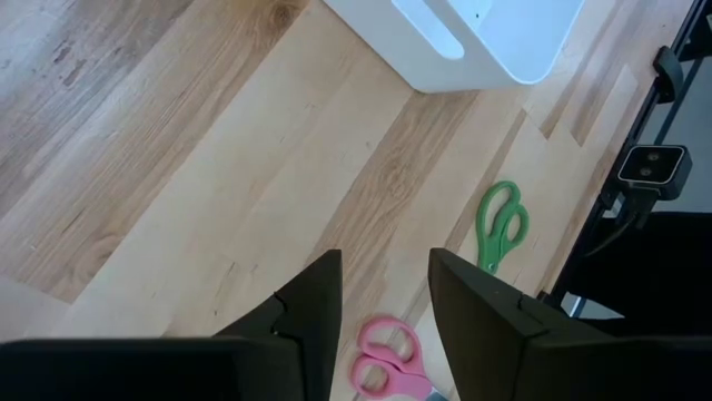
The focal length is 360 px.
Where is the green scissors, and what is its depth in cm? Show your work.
Location: (495, 244)
Edge pixels: (502, 182), (502, 257)
Size in the image = 257 − 182 = 75 px
Physical size ≈ 6.3 cm
Distance from the camera = focal length × physical size / size in the image = 360 × 6.3 / 75 = 30.2 cm
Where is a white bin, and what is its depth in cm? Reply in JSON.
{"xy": [461, 56], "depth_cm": 18.8}
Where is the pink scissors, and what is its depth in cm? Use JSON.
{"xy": [406, 380], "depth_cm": 26.6}
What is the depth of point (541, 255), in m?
0.329
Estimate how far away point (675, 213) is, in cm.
34.3
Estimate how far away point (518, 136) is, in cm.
30.2
